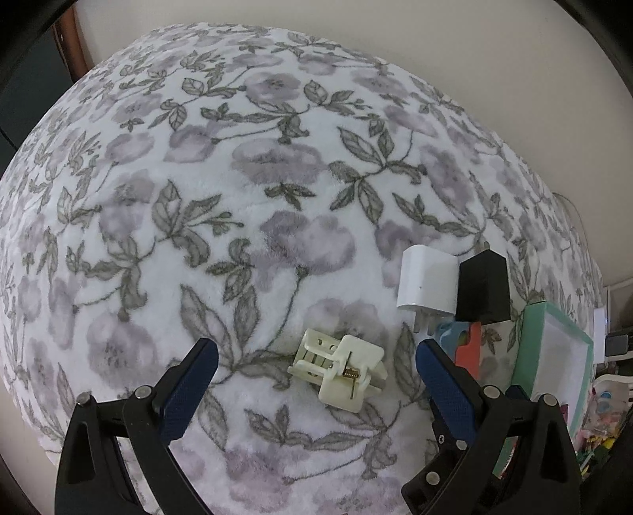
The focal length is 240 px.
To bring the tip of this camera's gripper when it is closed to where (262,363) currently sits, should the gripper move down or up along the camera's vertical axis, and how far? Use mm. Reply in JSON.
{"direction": "down", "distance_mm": 21}

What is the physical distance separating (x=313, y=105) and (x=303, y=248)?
6.03 inches

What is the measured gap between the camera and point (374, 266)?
0.165 metres

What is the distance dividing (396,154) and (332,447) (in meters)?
0.241

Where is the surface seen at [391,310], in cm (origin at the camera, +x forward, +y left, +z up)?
(15.9, -5.2, -2.6)

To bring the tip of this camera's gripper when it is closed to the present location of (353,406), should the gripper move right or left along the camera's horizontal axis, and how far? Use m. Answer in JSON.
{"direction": "right", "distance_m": 0.018}

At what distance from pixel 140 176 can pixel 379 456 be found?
0.286 metres

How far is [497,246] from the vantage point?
19.1cm

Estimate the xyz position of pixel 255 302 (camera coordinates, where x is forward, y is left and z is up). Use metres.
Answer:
(0.147, 0.037, -0.019)

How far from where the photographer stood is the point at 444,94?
9.78 inches

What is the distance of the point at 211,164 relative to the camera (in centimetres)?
16.5

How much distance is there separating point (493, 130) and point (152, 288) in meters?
0.463

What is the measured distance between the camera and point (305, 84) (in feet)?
0.678

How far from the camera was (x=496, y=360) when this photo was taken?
0.163m

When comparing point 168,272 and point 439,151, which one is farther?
point 439,151

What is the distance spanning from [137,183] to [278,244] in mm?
134

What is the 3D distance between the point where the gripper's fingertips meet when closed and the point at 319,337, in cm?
1.1

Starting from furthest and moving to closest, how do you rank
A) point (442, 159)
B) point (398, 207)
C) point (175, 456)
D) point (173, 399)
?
point (442, 159) > point (398, 207) > point (175, 456) > point (173, 399)

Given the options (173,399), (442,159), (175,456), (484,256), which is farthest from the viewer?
(442,159)

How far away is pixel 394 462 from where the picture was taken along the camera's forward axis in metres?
0.132

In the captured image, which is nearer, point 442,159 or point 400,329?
point 400,329

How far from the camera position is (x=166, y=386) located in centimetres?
6.6

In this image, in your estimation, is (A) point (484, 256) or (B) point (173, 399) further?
(A) point (484, 256)

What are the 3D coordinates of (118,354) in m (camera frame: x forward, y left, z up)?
(0.121, 0.137, -0.057)

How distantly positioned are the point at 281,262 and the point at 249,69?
0.245 metres

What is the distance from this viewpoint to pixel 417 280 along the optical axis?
5.60 inches

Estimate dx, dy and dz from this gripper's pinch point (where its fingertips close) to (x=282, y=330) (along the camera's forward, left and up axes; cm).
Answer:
(1.5, 2.0, -0.1)
